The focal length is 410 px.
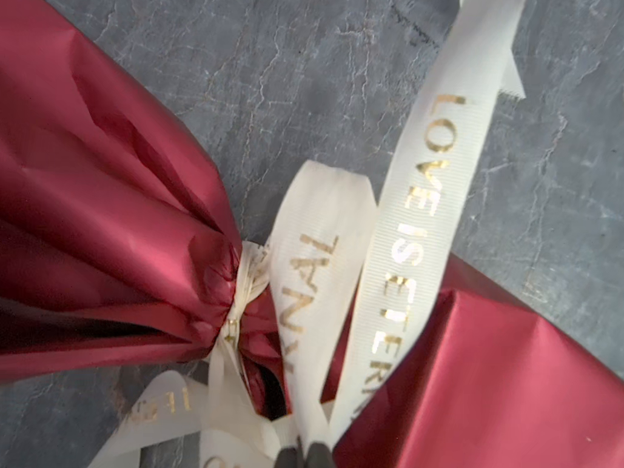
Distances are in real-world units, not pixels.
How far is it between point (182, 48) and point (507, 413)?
0.751ft

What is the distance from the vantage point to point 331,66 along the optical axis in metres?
0.233

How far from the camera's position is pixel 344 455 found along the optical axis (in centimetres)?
15.3

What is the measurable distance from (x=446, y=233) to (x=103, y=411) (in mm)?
184

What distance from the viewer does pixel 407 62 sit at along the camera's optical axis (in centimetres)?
23.5

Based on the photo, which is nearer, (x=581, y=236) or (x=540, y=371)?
(x=540, y=371)

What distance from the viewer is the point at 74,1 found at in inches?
9.27

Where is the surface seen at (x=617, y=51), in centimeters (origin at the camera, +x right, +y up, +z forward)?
(17.2, 9.7, 24.0)

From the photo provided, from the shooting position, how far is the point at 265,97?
229 mm

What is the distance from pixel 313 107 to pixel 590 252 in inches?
6.39

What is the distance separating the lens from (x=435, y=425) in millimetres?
134

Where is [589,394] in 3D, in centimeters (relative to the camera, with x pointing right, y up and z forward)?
(9.6, -5.2, 14.6)

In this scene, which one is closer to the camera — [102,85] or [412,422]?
[412,422]

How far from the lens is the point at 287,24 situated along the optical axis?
0.237m

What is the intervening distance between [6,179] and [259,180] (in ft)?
0.385

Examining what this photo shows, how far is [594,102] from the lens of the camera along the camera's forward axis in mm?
234

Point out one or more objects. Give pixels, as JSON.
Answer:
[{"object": "cream ribbon", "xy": [417, 233]}]

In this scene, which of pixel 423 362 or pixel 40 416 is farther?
pixel 40 416
